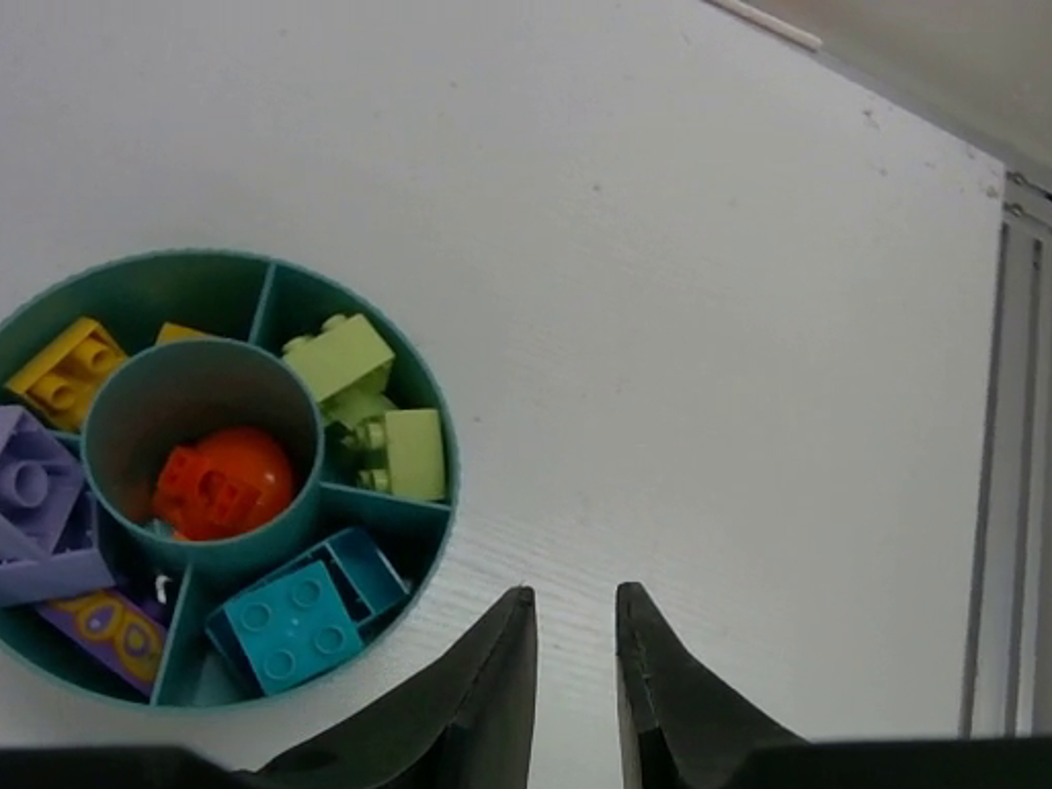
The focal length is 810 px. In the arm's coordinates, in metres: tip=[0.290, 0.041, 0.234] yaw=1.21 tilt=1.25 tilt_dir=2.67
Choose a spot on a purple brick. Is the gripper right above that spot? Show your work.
Purple brick: pixel (15, 482)
Where the gripper would land: (434, 714)
Error right in the picture ≈ -0.131 m
Error up in the picture ≈ 0.048 m
Picture right, in the arm's axes = (cos(yaw), sin(yaw)) = (cos(1.21), sin(1.21)) = (0.353, 0.936)
Picture up, in the arm's axes = (-sin(yaw), cos(yaw)) = (-0.936, 0.353)
Move = error right × picture right + error up × picture up = -0.131 × (0.353, 0.936) + 0.048 × (-0.936, 0.353) = (-0.091, -0.106) m
New position = tip + move = (0.290, 0.041) + (-0.091, -0.106) = (0.199, -0.065) m
Distance to move = √((-0.091)² + (-0.106)²) = 0.140 m
Lined up (within 0.02 m)? 0.140 ≥ 0.02, so no
